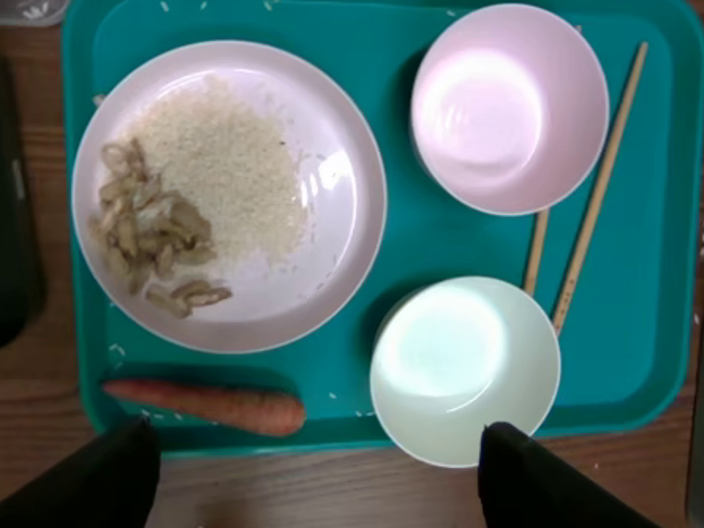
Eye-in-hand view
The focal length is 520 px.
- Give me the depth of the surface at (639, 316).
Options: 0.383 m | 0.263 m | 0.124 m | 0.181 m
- 0.383 m
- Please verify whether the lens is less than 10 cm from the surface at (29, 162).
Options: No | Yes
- No
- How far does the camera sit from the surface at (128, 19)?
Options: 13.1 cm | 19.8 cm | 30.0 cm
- 30.0 cm
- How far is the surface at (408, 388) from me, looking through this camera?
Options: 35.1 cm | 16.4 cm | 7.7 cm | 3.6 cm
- 35.1 cm
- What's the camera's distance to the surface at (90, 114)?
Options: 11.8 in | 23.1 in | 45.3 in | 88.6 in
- 11.8 in
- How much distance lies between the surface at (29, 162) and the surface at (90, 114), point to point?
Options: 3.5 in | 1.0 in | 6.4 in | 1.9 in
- 1.9 in
